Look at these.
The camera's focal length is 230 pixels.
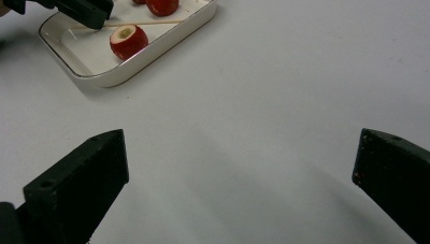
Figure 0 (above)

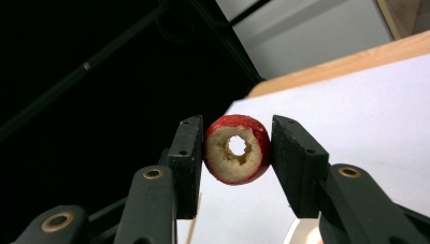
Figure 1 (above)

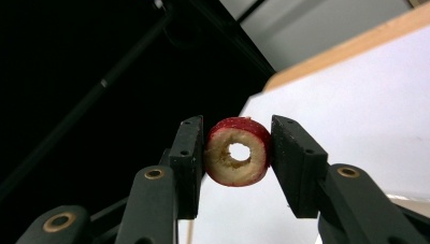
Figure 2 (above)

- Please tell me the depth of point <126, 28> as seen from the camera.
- Roughly 123.9 cm.
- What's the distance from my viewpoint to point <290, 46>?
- Roughly 163.5 cm.
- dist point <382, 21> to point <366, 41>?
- Roughly 117.9 cm.
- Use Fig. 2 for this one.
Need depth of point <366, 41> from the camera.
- Roughly 39.3 cm.
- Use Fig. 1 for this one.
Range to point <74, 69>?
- Roughly 108.1 cm.
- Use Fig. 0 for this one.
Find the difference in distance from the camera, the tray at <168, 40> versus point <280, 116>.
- Roughly 5.0 cm.
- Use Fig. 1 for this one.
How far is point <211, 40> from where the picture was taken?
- Roughly 142.7 cm.
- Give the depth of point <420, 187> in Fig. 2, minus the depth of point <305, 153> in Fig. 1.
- 11.2 cm.
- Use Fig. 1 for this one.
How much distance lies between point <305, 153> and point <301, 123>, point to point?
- Roughly 31.6 cm.
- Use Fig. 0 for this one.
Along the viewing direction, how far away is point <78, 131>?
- Roughly 16.9 cm.
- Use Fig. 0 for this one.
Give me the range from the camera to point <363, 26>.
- Roughly 17.2 cm.
